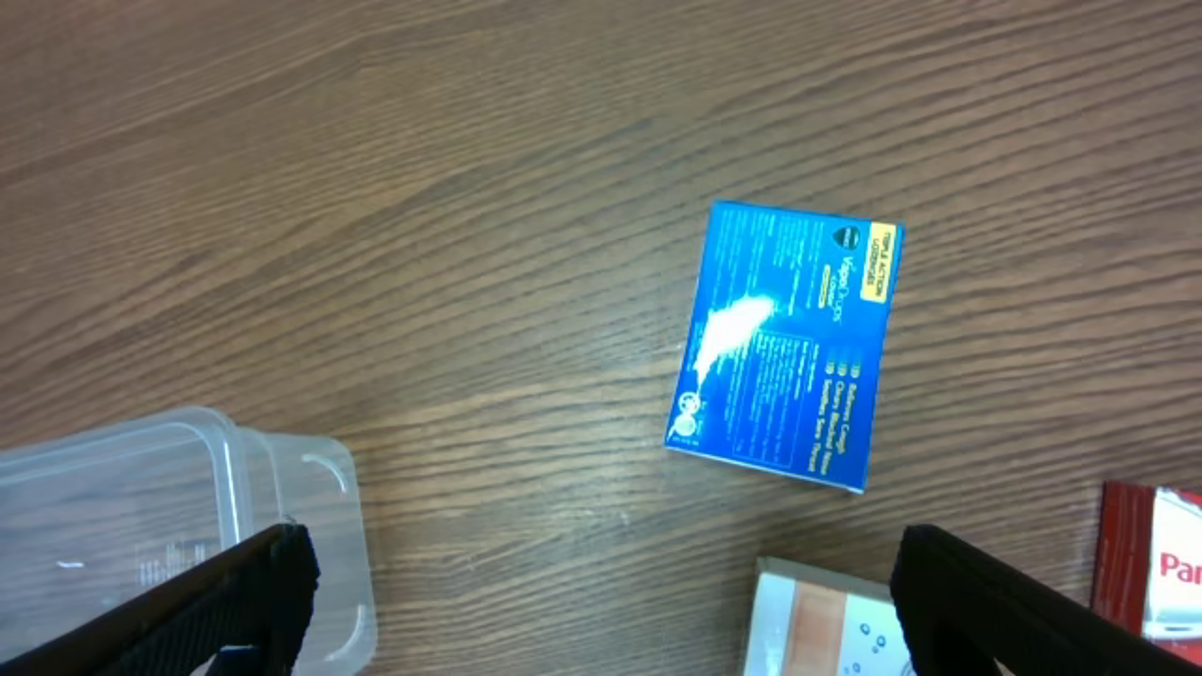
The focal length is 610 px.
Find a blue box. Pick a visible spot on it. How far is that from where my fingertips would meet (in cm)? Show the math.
Where the fingertips would meet: pixel (594, 559), depth ~ 9.5 cm
Blue box: pixel (774, 402), depth ~ 25.7 cm
Forward = object depth - fingertip depth = 25.7 - 9.5 = 16.2 cm
Right of the fingertips ~ 7.6 cm
Down from the fingertips ~ -0.6 cm
Total distance = sqrt(forward**2 + right**2 + down**2) = sqrt(16.2**2 + 7.6**2 + (-0.6)**2) = 17.9 cm
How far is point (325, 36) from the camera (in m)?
0.36
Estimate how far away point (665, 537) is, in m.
0.28
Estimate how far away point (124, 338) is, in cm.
34.9
